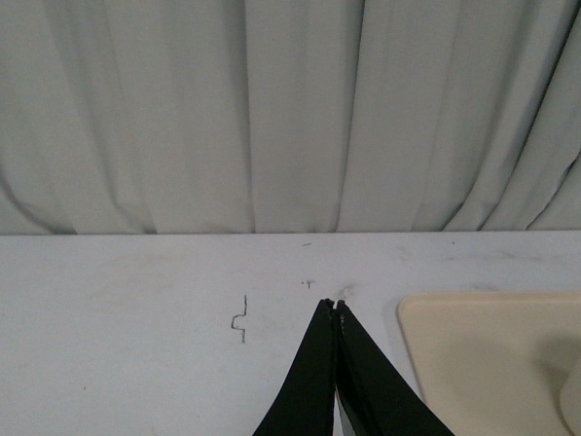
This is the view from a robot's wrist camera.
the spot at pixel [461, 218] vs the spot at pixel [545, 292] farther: The spot at pixel [461, 218].
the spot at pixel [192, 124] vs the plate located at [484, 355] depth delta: 6.1 cm.
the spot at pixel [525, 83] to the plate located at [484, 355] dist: 29.6 cm.
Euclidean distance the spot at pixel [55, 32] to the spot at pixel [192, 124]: 15.6 cm.
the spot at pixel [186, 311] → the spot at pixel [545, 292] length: 41.5 cm.
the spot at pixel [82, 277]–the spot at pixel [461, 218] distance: 51.8 cm.
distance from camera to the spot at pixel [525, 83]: 42.6 cm.
